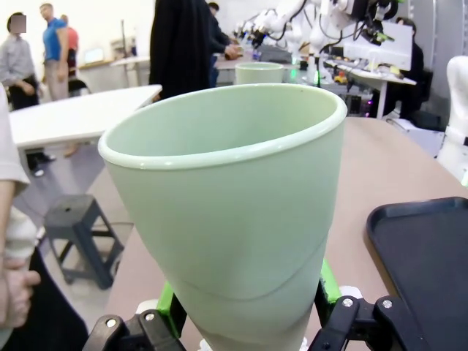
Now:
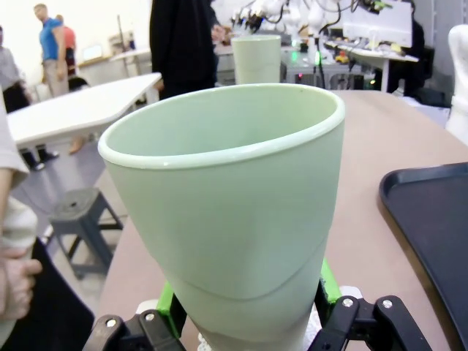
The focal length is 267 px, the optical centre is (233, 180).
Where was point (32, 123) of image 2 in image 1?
[32, 126]
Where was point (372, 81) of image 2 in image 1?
[369, 102]
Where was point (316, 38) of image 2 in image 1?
[317, 57]
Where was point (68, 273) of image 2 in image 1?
[58, 277]
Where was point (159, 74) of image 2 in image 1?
[159, 87]
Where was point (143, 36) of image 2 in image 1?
[145, 44]
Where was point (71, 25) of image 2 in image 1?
[75, 26]
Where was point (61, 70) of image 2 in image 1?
[61, 71]
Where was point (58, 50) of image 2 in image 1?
[61, 51]
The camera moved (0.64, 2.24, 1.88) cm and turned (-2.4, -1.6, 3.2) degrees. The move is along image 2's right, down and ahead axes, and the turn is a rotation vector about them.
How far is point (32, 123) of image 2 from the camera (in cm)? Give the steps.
Same point in image 1: (32, 126)
Lens distortion: too large to triangulate
Estimated depth ~ 81.6 cm
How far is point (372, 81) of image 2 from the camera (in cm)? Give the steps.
Same point in image 1: (369, 102)
Lens distortion: too large to triangulate
Estimated depth ~ 207.3 cm
